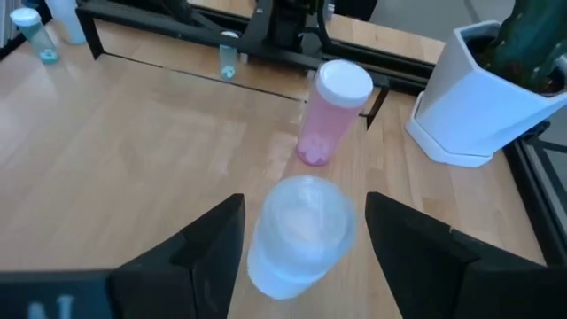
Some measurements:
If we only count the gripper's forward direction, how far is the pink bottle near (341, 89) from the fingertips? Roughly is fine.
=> 0.04 m
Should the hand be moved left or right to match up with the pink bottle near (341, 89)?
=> Right
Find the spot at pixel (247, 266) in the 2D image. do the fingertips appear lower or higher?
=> Higher
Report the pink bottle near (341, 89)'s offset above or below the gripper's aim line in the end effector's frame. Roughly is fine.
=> Up by 0.04 m
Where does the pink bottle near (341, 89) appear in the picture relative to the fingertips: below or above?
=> Above
